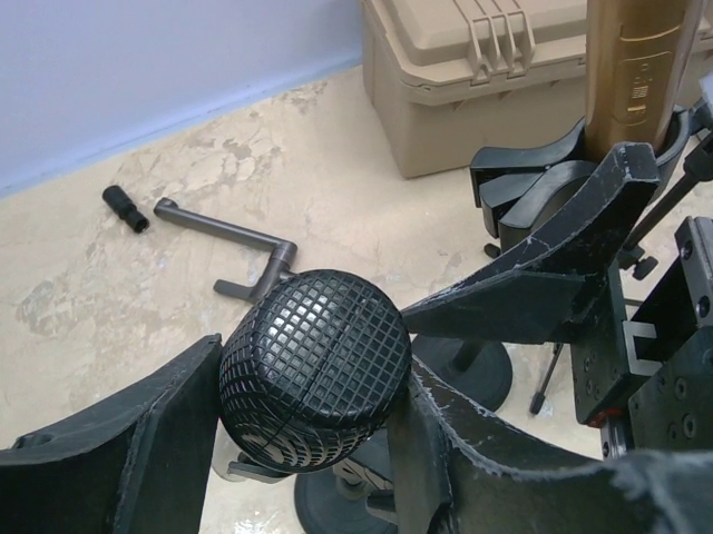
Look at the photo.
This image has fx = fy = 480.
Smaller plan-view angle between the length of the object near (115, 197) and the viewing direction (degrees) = 49
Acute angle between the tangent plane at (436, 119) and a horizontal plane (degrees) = 86
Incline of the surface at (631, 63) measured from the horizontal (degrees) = 77
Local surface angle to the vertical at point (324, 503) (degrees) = 88
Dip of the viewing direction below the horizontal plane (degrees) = 61
